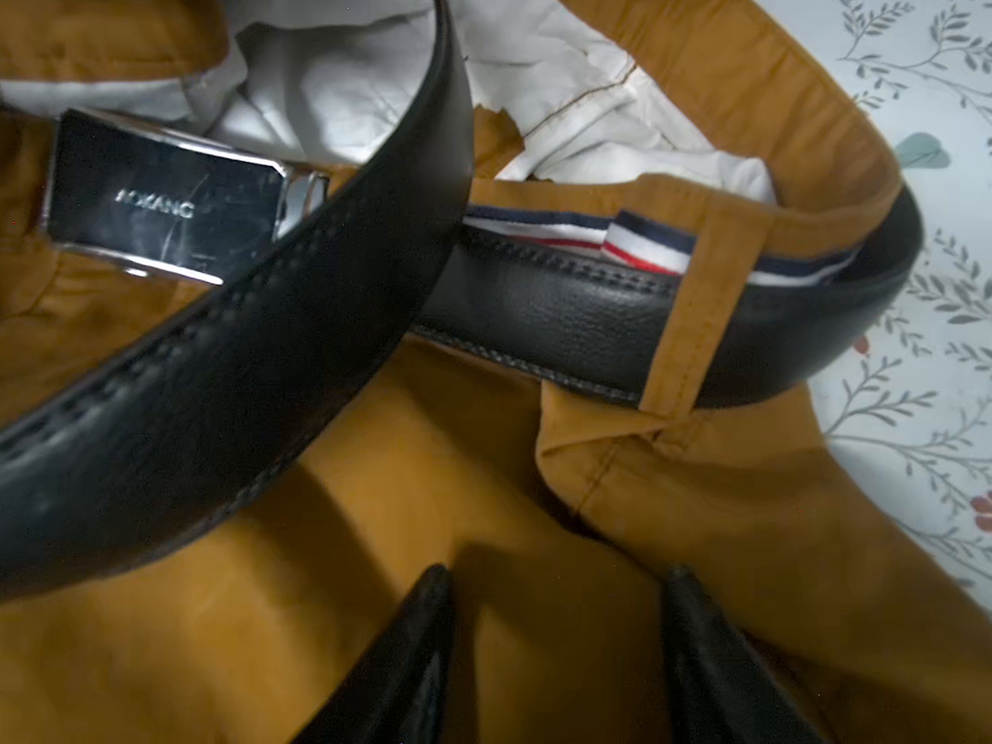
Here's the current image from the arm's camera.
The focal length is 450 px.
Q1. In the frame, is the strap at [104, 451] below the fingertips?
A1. No.

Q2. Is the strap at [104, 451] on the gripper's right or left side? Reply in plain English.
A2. Left, I think.

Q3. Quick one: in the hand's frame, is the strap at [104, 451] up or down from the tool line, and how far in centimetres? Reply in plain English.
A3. Around 5.2 centimeters up, I think.

